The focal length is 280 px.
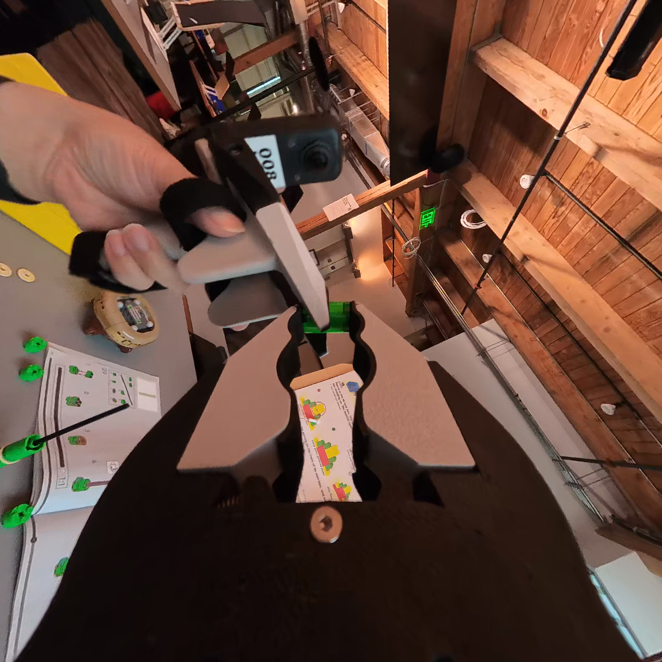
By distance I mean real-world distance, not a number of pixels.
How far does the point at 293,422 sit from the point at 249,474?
0.016 m

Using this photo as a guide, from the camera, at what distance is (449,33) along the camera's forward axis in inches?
93.46

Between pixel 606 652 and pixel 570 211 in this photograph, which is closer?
pixel 606 652

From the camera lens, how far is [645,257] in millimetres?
2207

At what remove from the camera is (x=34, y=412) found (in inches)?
11.78

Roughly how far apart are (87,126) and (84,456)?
0.336 m

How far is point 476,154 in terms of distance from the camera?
3.450 meters

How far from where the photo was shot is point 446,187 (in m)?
3.946

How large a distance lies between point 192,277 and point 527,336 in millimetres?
4726

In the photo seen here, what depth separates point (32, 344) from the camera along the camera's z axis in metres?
0.317

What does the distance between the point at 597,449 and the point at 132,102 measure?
6.668 meters

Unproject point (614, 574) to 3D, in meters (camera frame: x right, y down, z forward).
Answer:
(2.986, 2.572, 2.928)

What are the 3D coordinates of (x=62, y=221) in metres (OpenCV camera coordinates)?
(-0.376, -0.153, 0.389)

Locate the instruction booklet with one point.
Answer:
[98, 425]

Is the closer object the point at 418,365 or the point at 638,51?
the point at 418,365

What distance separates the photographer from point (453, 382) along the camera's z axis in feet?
0.284

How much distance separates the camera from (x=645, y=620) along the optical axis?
9.077ft

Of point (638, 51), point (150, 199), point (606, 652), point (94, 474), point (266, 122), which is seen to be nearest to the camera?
point (606, 652)
